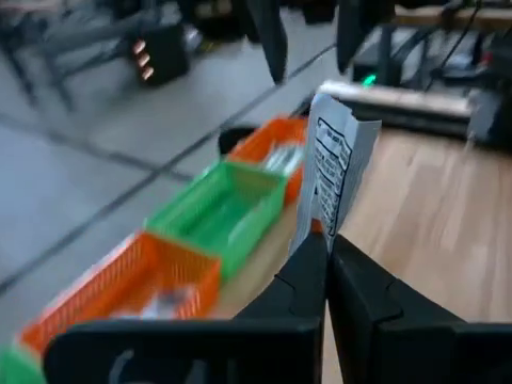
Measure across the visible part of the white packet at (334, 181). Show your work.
Physical size ~ 3.7 cm
Edge pixels: (325, 238), (347, 107)
Apparent size = sqrt((347 - 325)**2 + (238 - 107)**2) = 133 px
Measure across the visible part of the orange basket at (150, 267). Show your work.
Physical size ~ 15.3 cm
Edge pixels: (55, 302), (219, 263)
Apparent size = sqrt((219 - 55)**2 + (302 - 263)**2) = 169 px
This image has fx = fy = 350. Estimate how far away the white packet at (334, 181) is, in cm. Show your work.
Depth = focal length * physical size / apparent size = 350 * 3.7 / 133 = 9.7 cm
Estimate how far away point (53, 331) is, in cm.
31.0
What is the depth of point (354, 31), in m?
0.192
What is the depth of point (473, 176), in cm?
51.2
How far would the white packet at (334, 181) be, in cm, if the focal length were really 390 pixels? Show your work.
Depth = focal length * physical size / apparent size = 390 * 3.7 / 133 = 10.8 cm
